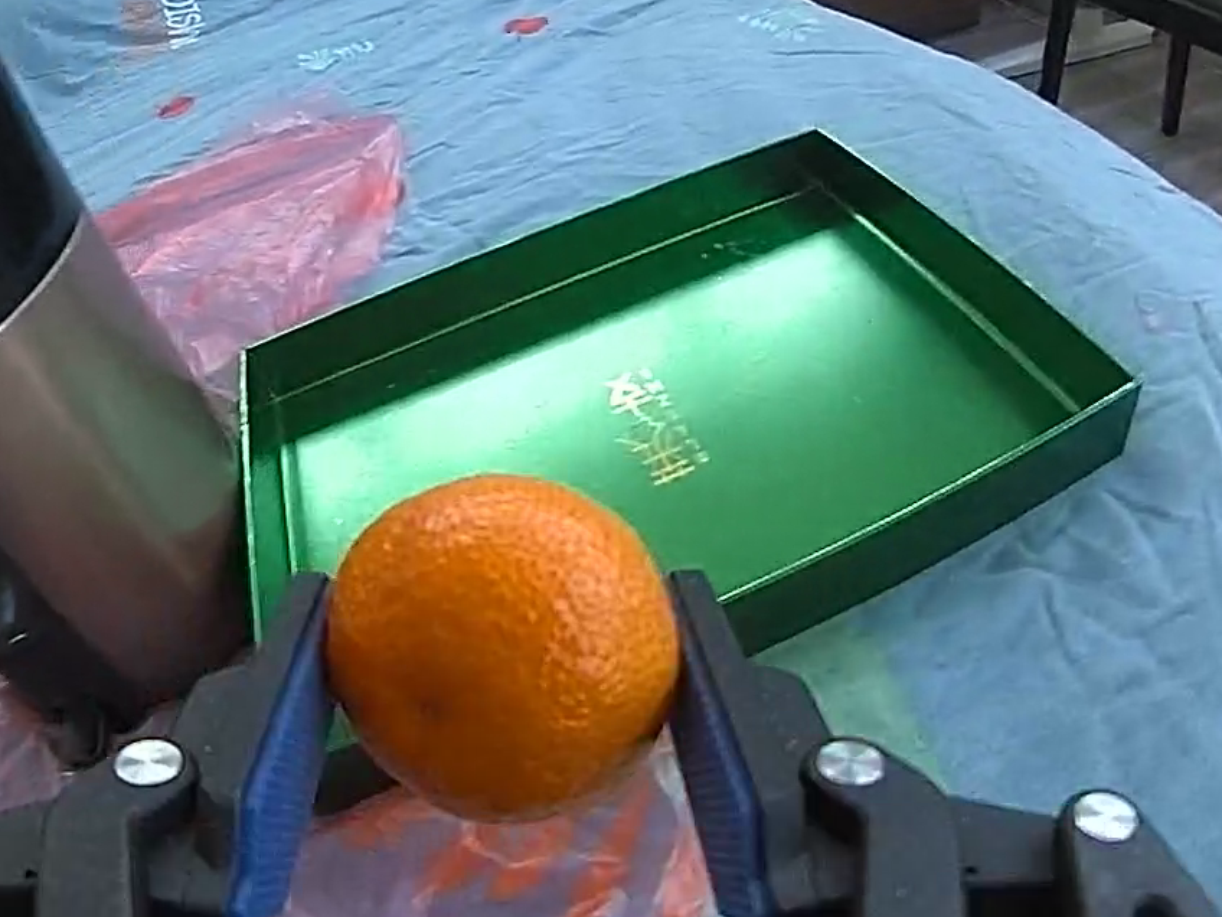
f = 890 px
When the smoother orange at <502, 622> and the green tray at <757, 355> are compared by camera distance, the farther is the green tray.
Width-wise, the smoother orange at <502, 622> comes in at 41 mm.
